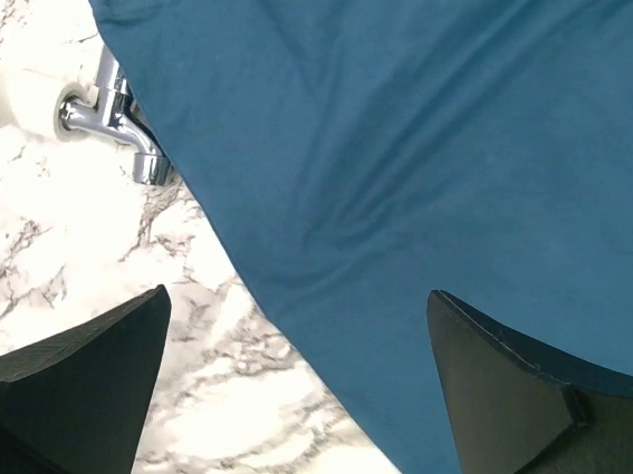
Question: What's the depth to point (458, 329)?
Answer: approximately 0.12 m

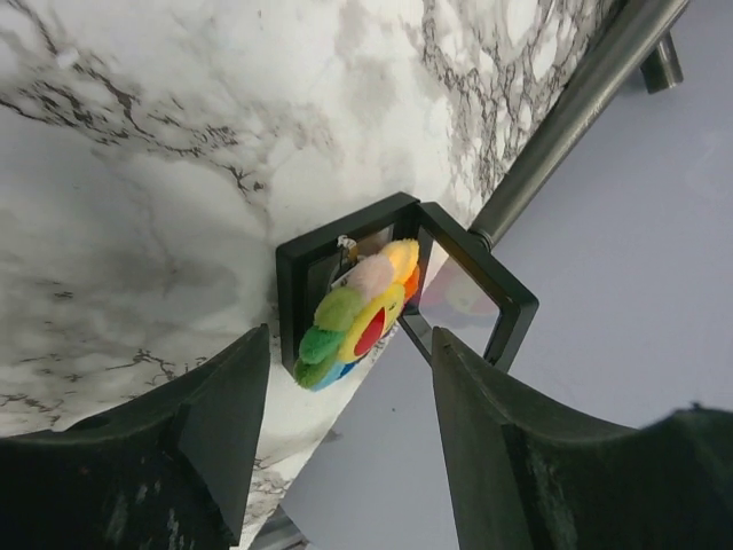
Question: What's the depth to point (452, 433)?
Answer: approximately 0.11 m

